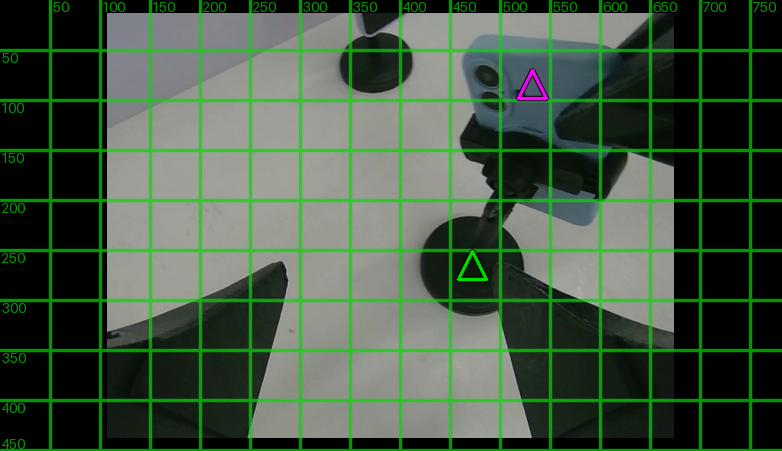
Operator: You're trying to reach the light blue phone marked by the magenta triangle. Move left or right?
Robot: right
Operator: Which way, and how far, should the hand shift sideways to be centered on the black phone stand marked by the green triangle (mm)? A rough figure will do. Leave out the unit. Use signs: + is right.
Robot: 87
